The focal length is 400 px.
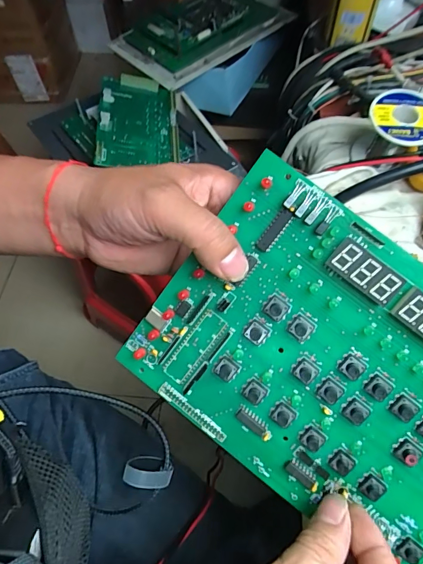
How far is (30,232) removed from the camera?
0.871 ft

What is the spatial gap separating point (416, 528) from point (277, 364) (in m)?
0.122

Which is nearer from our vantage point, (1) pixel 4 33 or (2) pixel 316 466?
(2) pixel 316 466

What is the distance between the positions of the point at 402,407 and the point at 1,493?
0.270 meters

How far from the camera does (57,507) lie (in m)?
0.282

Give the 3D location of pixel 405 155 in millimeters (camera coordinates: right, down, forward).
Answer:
(188, -123, 381)

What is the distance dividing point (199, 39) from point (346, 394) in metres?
0.686

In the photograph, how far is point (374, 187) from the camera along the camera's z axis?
384 millimetres

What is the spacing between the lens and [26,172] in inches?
10.08

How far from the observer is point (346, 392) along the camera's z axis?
23.1 cm

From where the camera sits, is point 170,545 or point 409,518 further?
point 170,545

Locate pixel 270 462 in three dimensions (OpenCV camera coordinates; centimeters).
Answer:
(3.6, 11.1, 25.0)

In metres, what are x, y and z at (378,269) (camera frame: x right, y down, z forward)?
(0.089, -0.007, 0.211)

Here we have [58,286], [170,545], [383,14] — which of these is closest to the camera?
[170,545]

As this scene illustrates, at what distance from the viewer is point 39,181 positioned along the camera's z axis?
0.827 feet

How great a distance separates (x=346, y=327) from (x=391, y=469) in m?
0.085

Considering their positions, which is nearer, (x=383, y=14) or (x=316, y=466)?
(x=316, y=466)

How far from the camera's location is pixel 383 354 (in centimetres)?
22.6

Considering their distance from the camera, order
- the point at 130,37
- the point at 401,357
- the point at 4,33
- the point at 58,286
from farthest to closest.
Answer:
the point at 4,33 → the point at 58,286 → the point at 130,37 → the point at 401,357

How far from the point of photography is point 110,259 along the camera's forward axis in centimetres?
26.1

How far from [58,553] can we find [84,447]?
0.110 m

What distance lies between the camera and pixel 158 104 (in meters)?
0.642

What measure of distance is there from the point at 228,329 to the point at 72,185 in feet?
0.421
